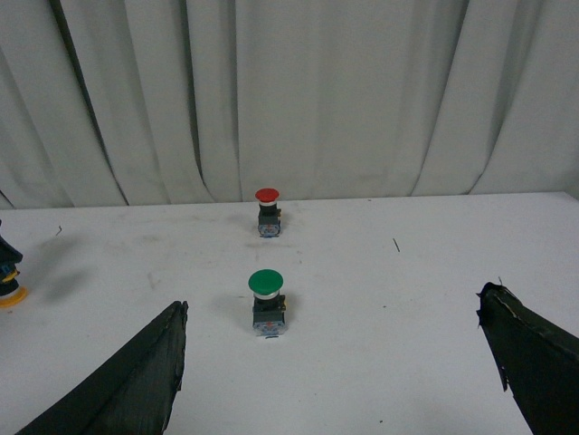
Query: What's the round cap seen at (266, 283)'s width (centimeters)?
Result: The physical width of the round cap seen at (266, 283) comes out to 3.6 centimeters.
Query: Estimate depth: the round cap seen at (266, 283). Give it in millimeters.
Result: From the lens, the round cap seen at (266, 283) is about 392 millimeters away.
